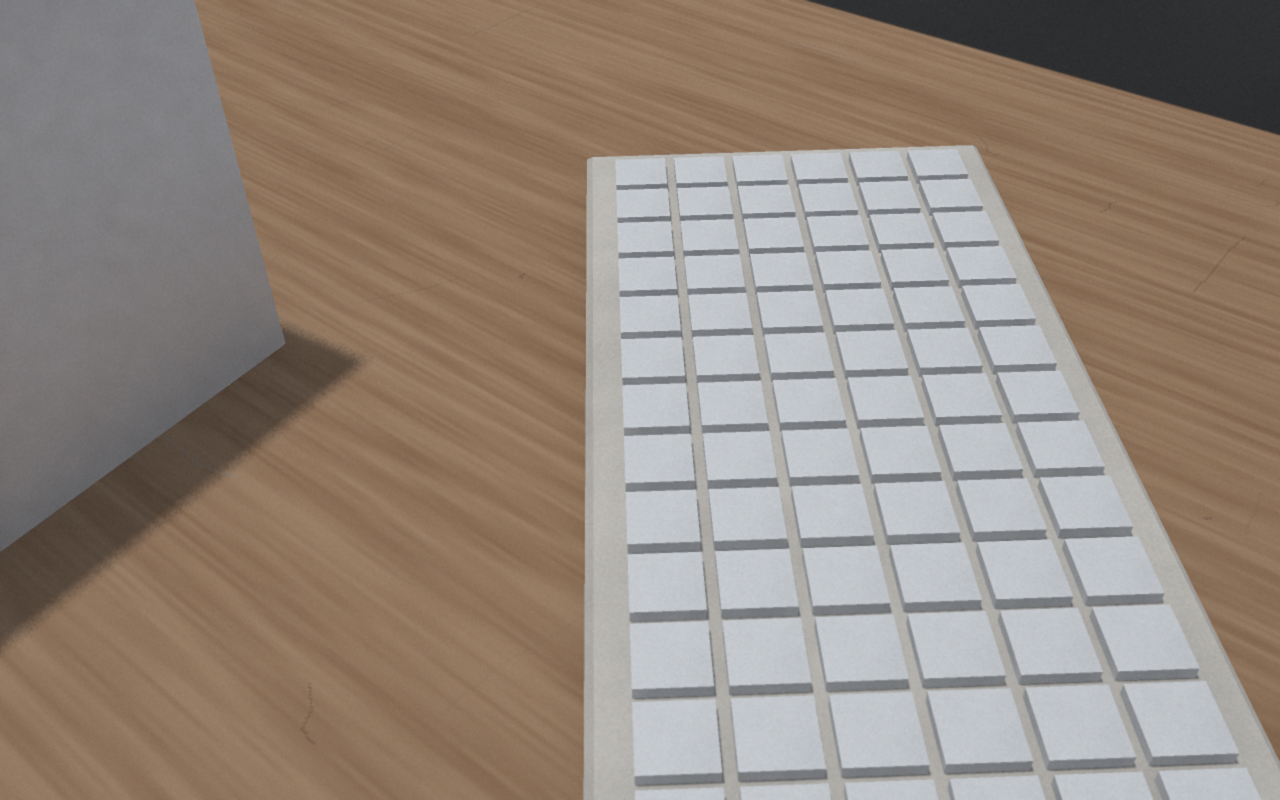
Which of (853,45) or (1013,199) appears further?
(853,45)

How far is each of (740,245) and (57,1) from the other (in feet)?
0.616

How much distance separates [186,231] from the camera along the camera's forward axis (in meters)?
0.302

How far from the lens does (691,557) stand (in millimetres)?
259

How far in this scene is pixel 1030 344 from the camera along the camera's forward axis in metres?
0.313

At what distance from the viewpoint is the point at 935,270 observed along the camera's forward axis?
13.36 inches

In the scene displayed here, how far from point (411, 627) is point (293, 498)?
54mm

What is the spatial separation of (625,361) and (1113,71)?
90.82 inches

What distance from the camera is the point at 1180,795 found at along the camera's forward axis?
214mm

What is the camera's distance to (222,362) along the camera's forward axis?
32.8cm

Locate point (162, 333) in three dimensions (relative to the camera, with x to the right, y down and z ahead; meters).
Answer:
(-0.122, -0.017, 0.307)

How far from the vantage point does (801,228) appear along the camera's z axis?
0.363m

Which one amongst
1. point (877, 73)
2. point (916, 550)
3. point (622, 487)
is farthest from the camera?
point (877, 73)

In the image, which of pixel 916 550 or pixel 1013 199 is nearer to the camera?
pixel 916 550

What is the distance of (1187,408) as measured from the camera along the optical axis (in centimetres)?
31.9

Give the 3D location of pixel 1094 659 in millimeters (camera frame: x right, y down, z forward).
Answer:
(90, 51, 237)

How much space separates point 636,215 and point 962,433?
12.7 cm

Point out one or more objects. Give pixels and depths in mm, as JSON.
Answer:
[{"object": "keyboard", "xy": [869, 507], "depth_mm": 274}]
